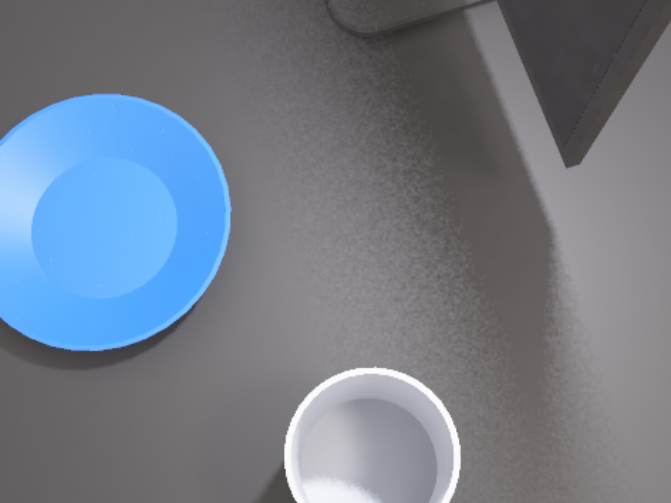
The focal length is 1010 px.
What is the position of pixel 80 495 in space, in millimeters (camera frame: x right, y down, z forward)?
(-150, 143, 593)

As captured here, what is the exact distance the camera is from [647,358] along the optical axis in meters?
0.609

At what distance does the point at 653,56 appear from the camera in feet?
2.167

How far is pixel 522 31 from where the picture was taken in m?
0.553

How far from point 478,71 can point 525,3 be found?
0.127 meters

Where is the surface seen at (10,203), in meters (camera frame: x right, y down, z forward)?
(-0.203, -0.030, 0.629)

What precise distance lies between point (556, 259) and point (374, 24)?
192 mm

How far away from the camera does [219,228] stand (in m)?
0.613

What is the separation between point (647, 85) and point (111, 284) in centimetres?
36.4

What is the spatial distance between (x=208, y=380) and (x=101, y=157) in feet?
0.523

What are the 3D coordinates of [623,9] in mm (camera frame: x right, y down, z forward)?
(118, -100, 417)

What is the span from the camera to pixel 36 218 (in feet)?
2.078

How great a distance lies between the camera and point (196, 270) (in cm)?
61.0

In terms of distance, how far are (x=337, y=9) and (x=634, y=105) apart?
20.2 cm

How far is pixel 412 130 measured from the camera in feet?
2.131

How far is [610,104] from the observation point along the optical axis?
473mm

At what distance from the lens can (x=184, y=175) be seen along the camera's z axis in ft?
2.075
